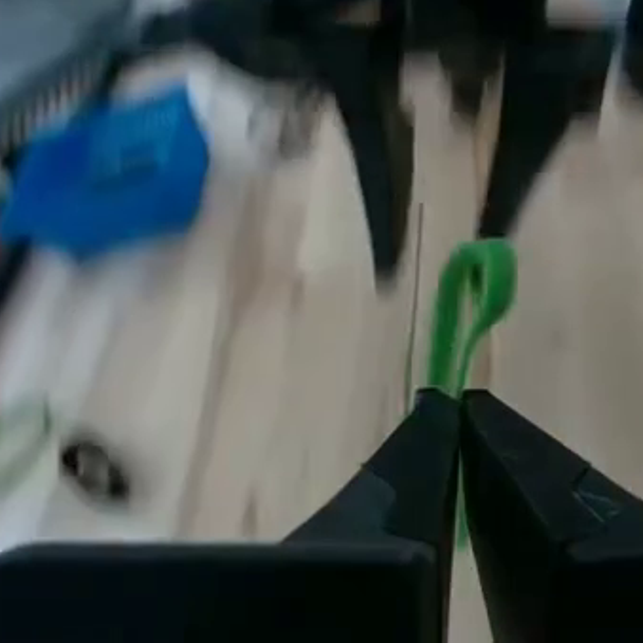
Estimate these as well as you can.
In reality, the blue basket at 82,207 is 16 cm wide.
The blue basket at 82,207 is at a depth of 44 cm.
